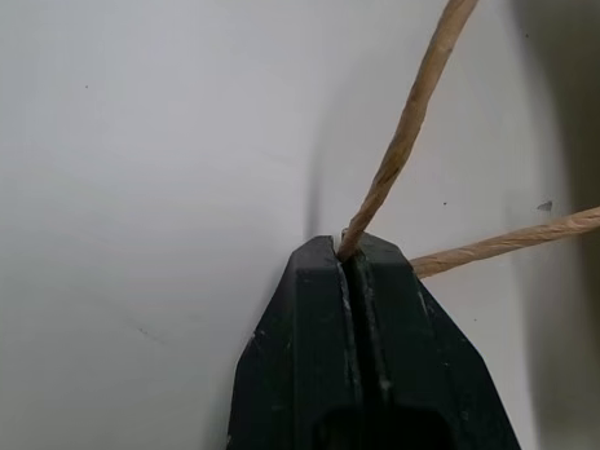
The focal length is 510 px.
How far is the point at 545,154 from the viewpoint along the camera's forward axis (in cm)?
12.5

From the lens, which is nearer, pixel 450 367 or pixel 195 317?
pixel 450 367

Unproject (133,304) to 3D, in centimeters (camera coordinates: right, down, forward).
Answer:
(-2.9, 1.4, 9.0)

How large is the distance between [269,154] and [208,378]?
1.78 inches

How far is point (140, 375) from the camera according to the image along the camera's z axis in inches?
3.45

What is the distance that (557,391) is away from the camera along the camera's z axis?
0.107 meters

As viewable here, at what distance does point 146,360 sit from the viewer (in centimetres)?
8.8

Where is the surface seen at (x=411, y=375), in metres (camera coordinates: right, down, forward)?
(0.014, 0.018, 0.064)

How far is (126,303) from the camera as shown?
0.089 m

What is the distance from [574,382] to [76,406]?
3.83 inches

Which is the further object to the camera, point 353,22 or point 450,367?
point 353,22

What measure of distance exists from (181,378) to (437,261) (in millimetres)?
54

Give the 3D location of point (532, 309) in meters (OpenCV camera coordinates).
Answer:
(0.049, 0.018, 0.109)

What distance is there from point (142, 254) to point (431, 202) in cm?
6.1

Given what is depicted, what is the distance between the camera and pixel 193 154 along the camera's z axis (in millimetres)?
99

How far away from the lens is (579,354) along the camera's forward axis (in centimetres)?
11.0

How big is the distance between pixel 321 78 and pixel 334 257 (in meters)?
0.049

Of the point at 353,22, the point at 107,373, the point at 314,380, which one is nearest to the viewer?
the point at 314,380

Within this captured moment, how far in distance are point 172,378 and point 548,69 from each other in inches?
4.72

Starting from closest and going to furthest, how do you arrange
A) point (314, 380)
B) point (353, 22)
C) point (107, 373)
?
point (314, 380)
point (107, 373)
point (353, 22)

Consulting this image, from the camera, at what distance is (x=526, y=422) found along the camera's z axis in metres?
0.103

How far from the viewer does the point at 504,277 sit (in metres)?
0.109

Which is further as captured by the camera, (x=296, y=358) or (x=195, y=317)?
(x=195, y=317)
